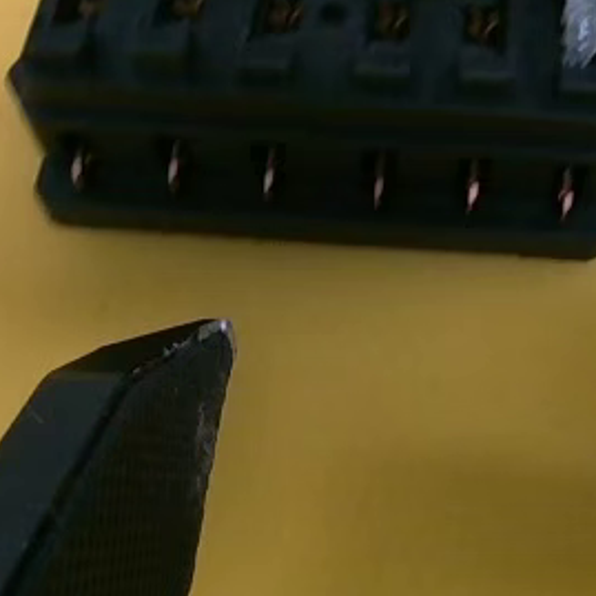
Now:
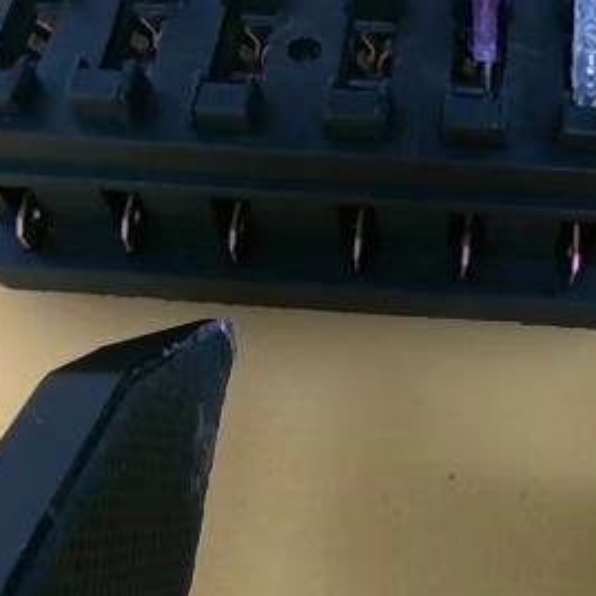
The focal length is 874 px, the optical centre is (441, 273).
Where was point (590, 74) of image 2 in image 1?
[582, 38]
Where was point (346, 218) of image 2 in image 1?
[368, 162]
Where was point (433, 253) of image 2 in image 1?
[443, 193]
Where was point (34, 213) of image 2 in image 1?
[87, 157]
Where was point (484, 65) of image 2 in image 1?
[488, 29]
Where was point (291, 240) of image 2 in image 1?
[318, 182]
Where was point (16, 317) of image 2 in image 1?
[67, 253]
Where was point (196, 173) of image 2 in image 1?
[238, 121]
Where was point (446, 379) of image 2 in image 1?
[453, 305]
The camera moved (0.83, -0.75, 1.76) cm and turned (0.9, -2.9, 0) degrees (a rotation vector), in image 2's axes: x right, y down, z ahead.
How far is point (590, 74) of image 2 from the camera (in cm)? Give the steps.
In image 1: (582, 38)
Lens distortion: small
Corrected for the turn = (582, 38) rotated by (-0.9, 2.9, 0) degrees = (627, 51)
Parallax in x = 627 - 590 = 37 px
Pixels from centre = 627 - 441 = 186 px
Depth = (focal length * move right - pixels from centre * move ahead) / parallax = (874 * 0.83 - 186 * 1.76) / 37 = (725.42 - 327.36) / 37 = 398.06 / 37 = 10.8 cm
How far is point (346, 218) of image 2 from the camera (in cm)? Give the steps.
In image 1: (368, 162)
Lens distortion: small
Corrected for the turn = (368, 162) rotated by (-0.9, 2.9, 0) degrees = (412, 176)
Parallax in x = 412 - 346 = 66 px
Pixels from centre = 412 - 441 = -29 px
Depth = (focal length * move right - pixels from centre * move ahead) / parallax = (874 * 0.83 - (-29) * 1.76) / 66 = (725.42 - (-51.04)) / 66 = 776.46 / 66 = 11.8 cm
